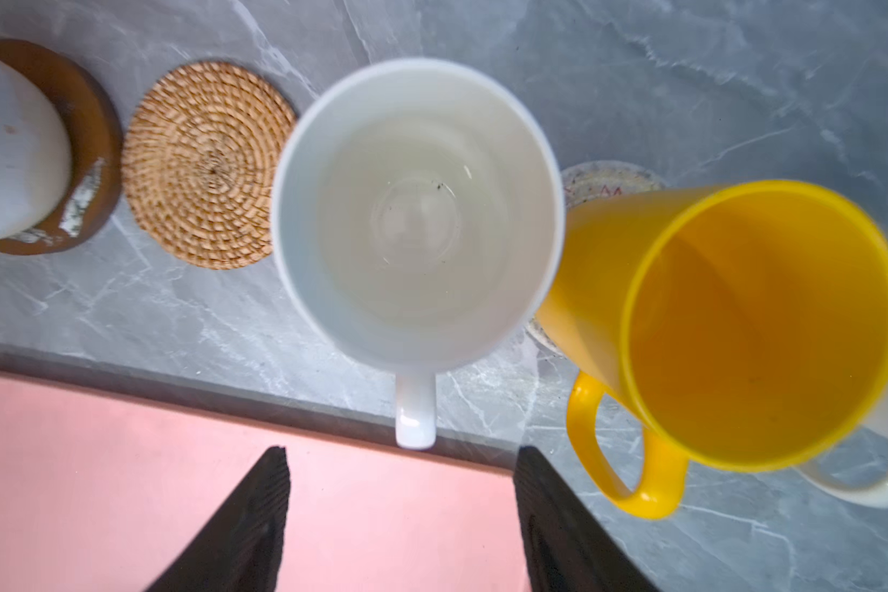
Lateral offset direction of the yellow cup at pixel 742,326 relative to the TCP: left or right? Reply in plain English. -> To grasp the yellow cup at pixel 742,326, the jaws have to slide right.
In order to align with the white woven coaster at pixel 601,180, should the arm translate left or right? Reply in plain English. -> Relative to the end effector, the white woven coaster at pixel 601,180 falls on the right.
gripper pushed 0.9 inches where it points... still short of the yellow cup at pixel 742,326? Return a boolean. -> True
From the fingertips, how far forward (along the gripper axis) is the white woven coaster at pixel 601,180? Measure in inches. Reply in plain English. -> Moving straight along its axis, the tool tip reaches the level of the white woven coaster at pixel 601,180 after 5.2 inches.
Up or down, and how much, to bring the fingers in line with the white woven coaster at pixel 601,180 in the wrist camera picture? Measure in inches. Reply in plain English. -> The tool-frame vertical offset from the gripper line to the white woven coaster at pixel 601,180 comes out to 1.3 inches up.
